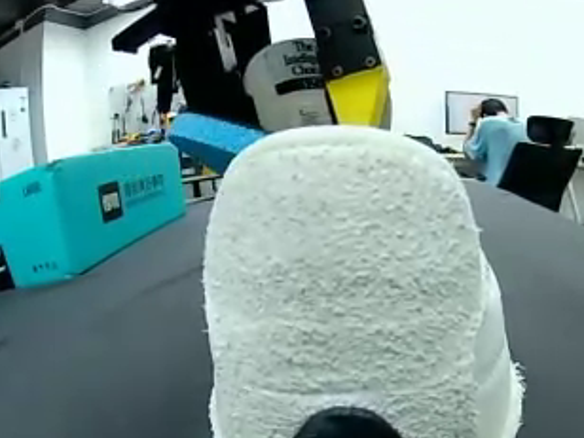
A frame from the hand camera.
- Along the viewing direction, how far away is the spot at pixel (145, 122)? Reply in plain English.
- 352.3cm from the camera.
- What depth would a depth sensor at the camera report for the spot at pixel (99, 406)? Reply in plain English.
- Estimated at 18.7cm.
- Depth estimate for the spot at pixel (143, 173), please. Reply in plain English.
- Roughly 68.3cm from the viewpoint.
